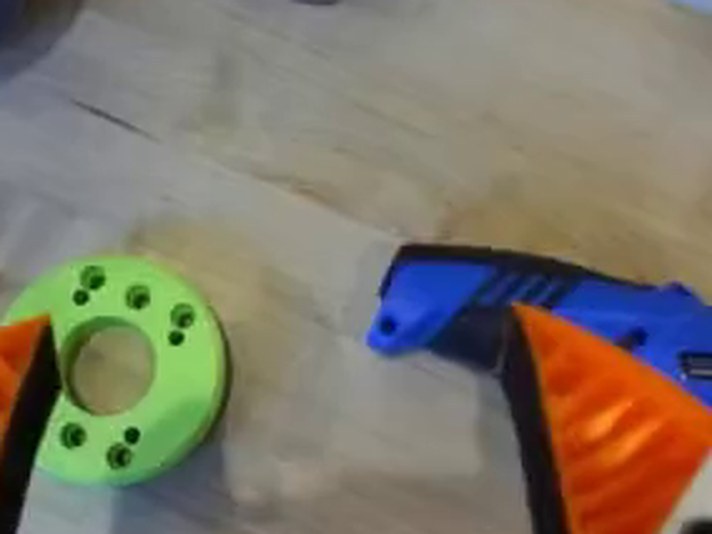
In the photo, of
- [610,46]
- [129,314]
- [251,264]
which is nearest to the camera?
[129,314]

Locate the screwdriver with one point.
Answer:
(653, 349)

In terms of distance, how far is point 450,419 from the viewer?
362 millimetres

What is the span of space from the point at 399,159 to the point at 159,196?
0.101 m

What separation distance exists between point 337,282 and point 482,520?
108 millimetres

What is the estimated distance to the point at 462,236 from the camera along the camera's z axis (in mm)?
382

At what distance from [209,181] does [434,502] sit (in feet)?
0.517

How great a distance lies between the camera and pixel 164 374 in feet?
1.107

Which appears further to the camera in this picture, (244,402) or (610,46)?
(610,46)

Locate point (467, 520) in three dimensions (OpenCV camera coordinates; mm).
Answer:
(42, 97, 353)

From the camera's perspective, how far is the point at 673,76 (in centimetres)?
40.7

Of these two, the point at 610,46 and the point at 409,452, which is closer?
the point at 409,452

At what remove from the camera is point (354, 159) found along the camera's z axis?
15.21 inches

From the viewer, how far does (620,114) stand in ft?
1.315

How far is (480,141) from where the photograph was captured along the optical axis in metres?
0.393

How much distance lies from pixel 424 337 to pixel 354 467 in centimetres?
5.9

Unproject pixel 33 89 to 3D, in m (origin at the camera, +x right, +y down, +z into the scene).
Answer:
(-0.137, -0.076, 0.382)

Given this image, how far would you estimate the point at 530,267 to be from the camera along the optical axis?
34.6 centimetres
